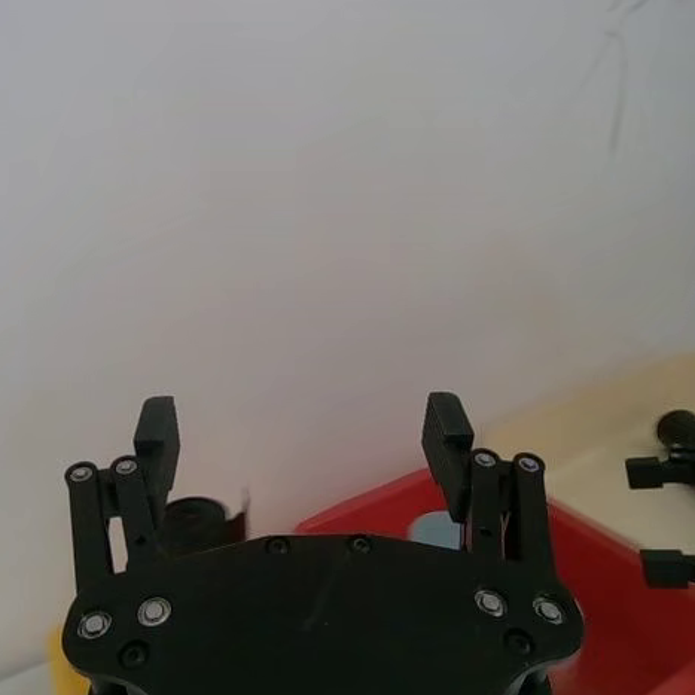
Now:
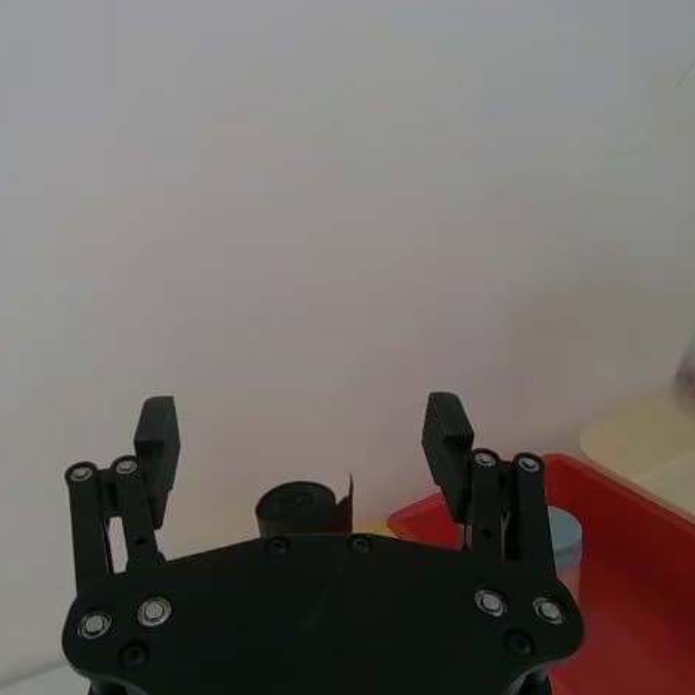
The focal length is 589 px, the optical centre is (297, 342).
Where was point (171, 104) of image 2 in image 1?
[8, 83]
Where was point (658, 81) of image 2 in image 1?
[526, 93]
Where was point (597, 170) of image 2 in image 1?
[470, 176]
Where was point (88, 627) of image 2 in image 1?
on the gripper
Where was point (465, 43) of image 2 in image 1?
[337, 40]
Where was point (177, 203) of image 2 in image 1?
[18, 194]
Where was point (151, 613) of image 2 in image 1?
on the gripper
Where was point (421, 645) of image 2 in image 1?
on the gripper
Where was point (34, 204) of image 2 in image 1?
out of view
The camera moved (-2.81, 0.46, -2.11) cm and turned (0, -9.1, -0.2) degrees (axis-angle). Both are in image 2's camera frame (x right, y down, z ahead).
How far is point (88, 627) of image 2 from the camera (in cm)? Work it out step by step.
Same point in image 1: it moves with the camera, so can't triangulate
Depth by eye ≈ 10.3 cm
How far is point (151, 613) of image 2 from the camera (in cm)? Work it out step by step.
Same point in image 1: it moves with the camera, so can't triangulate
Depth by eye ≈ 10.5 cm
